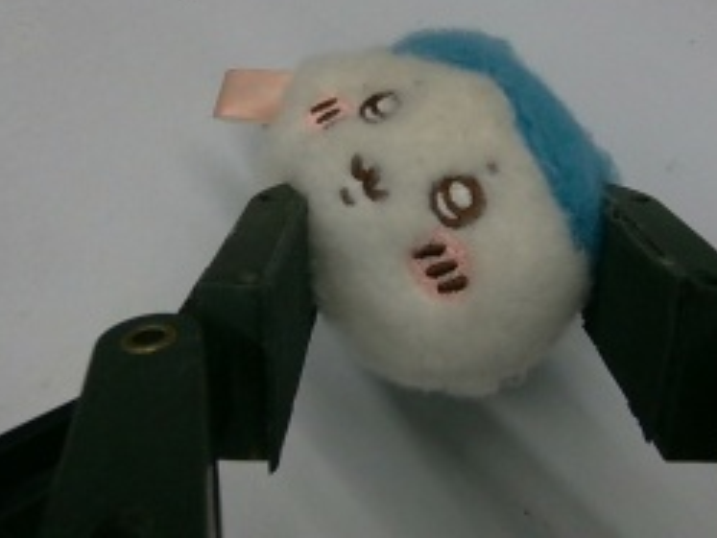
1. What width must the gripper clear to close on the small plush toy at pixel (450, 171), in cm? Leave out the unit.
3.8
